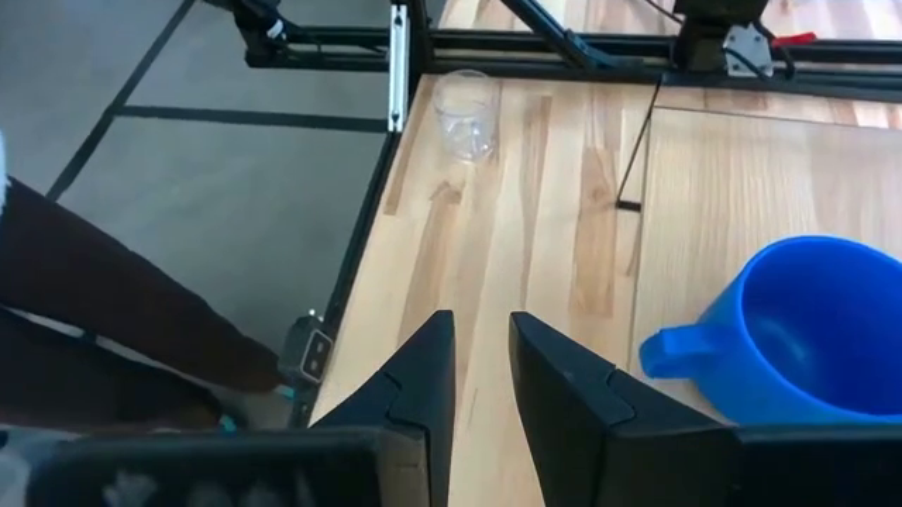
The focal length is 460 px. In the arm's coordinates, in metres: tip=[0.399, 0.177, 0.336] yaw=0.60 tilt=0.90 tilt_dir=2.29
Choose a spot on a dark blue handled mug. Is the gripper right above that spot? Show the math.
Dark blue handled mug: pixel (804, 331)
Where the gripper would land: (518, 471)
Error right in the image: about 0.175 m
Error up in the image: about 0.057 m
Image right, in the arm's axes = (cos(yaw), sin(yaw)) = (cos(0.60), sin(0.60)) = (0.825, 0.565)
Image up, in the arm's axes = (-sin(yaw), cos(yaw)) = (-0.565, 0.825)
Move = error right * image right + error up * image up = 0.175 * (0.825, 0.565) + 0.057 * (-0.565, 0.825) = (0.112, 0.146) m
Target = tip + move = (0.399, 0.177) + (0.112, 0.146) = (0.511, 0.323) m
Distance to move = sqrt(0.112^2 + 0.146^2) = 0.184 m
Lined up (within 0.02 m)? 0.184 >= 0.02, so no
